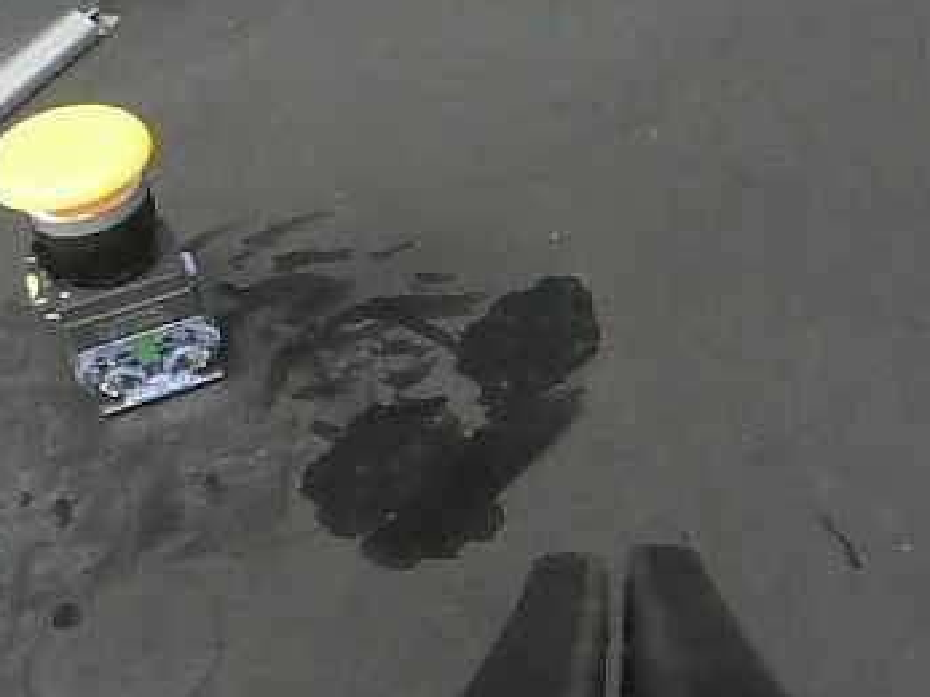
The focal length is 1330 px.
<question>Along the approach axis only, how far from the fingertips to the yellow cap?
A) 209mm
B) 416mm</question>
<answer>A</answer>
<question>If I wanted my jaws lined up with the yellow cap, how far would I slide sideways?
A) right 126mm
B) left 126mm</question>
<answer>B</answer>
